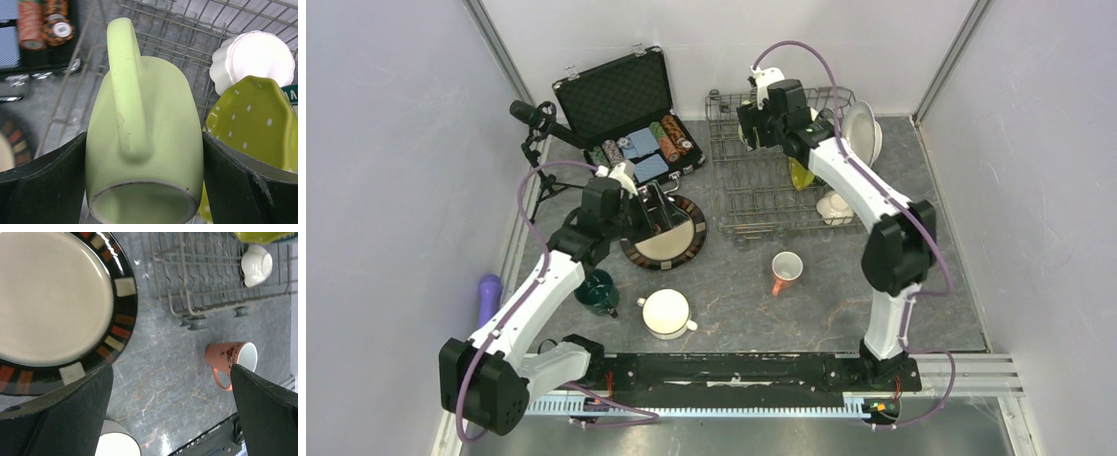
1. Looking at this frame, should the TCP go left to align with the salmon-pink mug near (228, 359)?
no
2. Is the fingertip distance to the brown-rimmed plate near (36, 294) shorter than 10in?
yes
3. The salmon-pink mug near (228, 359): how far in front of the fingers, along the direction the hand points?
5.3in
